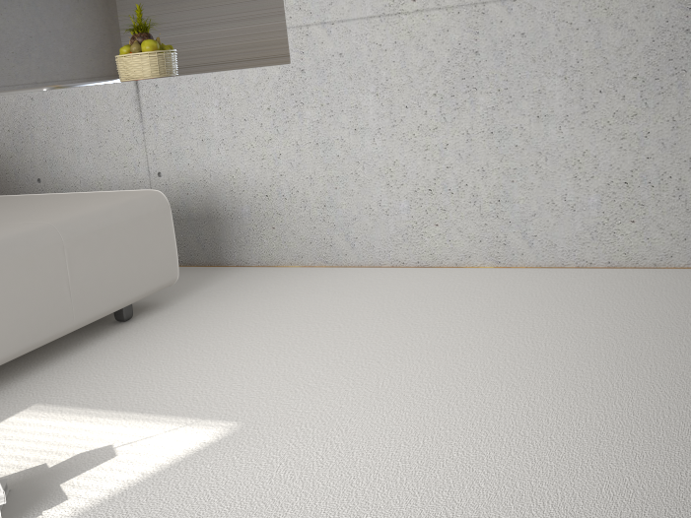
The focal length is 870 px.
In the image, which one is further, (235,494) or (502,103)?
(502,103)

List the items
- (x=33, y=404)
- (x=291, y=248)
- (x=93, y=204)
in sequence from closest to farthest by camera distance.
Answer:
(x=33, y=404)
(x=93, y=204)
(x=291, y=248)

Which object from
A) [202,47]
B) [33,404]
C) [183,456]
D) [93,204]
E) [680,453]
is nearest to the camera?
[680,453]

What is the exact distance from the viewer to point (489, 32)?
3.72m

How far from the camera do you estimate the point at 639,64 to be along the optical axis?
137 inches

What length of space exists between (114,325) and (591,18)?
238cm

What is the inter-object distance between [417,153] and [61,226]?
1.60 metres

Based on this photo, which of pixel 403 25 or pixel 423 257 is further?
pixel 423 257

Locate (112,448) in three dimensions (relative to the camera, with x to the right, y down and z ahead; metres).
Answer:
(-0.65, 0.52, 2.54)

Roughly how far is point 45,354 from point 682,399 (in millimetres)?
2326

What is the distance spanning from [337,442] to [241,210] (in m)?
2.27

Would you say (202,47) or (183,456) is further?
(202,47)

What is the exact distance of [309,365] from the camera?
301cm

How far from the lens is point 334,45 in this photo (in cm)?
404

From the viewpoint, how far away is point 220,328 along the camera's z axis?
3539mm

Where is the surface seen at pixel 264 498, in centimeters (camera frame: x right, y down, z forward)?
(-19, 56, 216)

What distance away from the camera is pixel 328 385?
111 inches

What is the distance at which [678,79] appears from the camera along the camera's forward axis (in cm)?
344

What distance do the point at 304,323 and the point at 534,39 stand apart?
154 centimetres

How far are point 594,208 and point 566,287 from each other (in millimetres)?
412

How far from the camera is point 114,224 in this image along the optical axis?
357 cm

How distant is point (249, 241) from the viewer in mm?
4515

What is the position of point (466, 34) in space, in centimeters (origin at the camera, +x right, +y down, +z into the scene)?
(54, -99, 376)
